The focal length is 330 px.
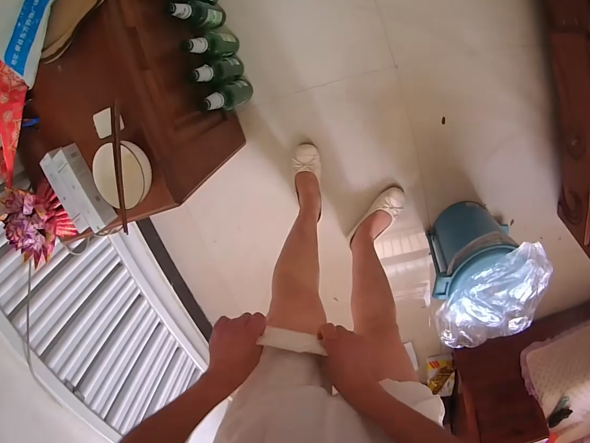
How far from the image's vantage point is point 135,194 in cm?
52.2

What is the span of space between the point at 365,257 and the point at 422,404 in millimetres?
469

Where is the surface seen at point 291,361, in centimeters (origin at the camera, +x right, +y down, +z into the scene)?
(-0.6, 22.1, 48.4)

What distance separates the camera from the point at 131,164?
504 millimetres

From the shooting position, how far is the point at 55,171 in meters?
0.556

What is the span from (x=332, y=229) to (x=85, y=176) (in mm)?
741

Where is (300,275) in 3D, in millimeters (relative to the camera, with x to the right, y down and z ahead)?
(11, 121, 723)

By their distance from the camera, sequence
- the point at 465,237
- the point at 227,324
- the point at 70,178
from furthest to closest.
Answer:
the point at 465,237 > the point at 70,178 > the point at 227,324

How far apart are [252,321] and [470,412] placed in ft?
3.237

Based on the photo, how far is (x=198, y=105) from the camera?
2.256 ft

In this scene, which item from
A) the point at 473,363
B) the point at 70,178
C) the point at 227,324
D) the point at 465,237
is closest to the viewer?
the point at 227,324

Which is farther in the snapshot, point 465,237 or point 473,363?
point 473,363

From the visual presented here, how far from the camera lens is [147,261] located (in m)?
1.091

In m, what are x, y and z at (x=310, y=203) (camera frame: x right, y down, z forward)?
(0.044, -0.050, 0.927)

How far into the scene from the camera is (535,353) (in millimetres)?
959

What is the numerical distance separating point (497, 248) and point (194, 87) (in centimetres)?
81.7

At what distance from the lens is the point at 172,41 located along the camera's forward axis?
617 mm

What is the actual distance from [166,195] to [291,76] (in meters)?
0.505

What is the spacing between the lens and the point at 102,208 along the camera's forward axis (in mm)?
607

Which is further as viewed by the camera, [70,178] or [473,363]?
[473,363]

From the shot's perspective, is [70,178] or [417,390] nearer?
[417,390]

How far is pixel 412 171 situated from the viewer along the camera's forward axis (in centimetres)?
93.6

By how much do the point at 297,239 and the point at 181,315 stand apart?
2.225 feet
